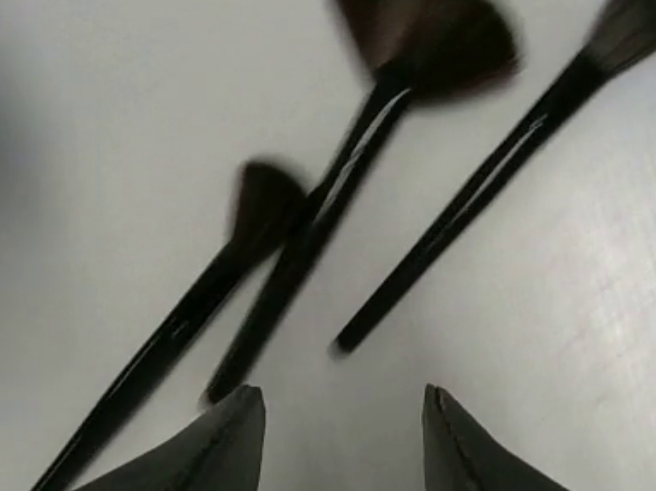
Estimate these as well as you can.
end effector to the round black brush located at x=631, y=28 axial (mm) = 147
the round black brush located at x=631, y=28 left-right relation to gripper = right
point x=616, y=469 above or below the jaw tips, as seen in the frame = below
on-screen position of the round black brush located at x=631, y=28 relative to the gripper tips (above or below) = above
